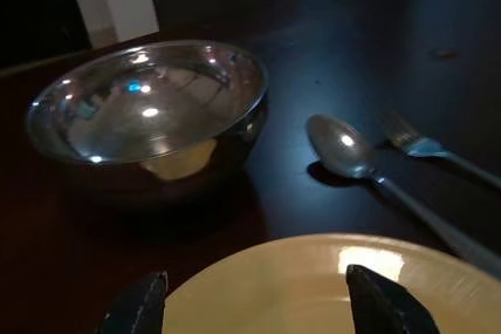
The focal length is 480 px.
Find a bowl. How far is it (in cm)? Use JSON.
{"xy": [149, 125], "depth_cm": 36.3}
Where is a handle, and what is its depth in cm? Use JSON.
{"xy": [461, 243], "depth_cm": 27.8}
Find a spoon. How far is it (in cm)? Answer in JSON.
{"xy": [341, 147], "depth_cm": 33.5}
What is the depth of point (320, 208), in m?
0.322
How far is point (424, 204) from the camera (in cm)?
30.9
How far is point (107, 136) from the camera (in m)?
0.351
